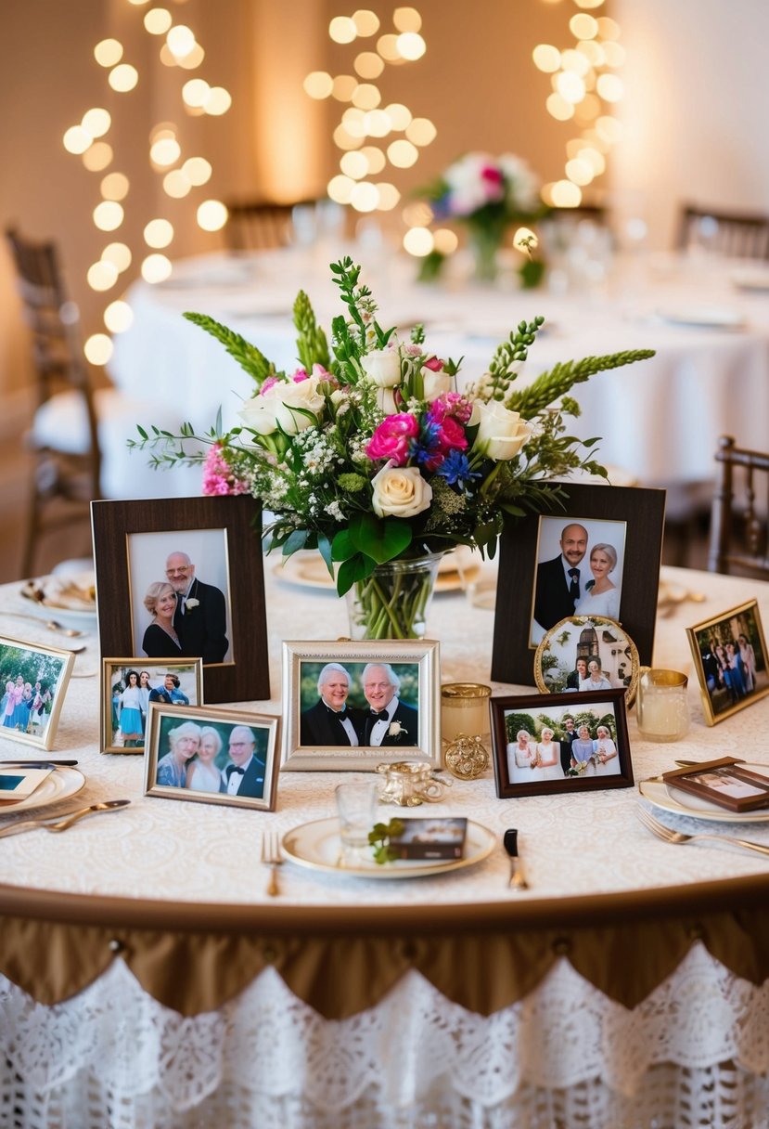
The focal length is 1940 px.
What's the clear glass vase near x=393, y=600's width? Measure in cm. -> 10.1 centimetres
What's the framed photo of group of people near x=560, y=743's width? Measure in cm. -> 15.2 centimetres
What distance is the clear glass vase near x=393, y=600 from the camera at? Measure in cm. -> 238.1 centimetres
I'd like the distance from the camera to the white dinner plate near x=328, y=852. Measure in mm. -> 2047 millimetres
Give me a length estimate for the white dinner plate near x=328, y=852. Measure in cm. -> 21.9 centimetres
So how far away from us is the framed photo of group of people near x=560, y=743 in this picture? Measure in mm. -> 2210 millimetres
